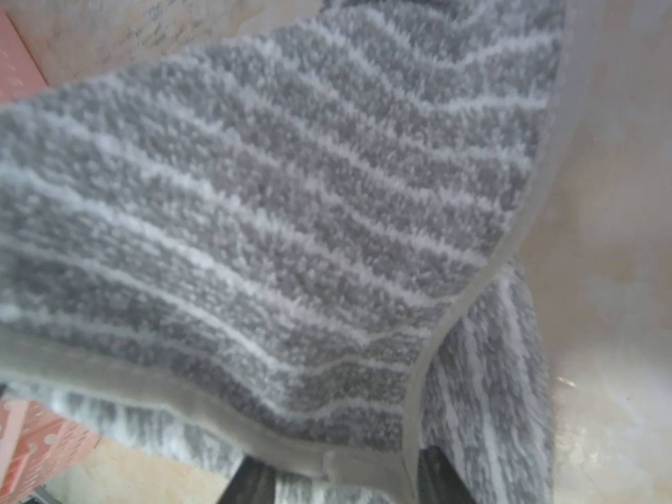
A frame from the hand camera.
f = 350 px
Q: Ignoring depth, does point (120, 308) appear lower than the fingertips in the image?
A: no
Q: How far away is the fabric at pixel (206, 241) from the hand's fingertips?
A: 6.5 centimetres
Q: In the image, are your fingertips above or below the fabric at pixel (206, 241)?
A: below
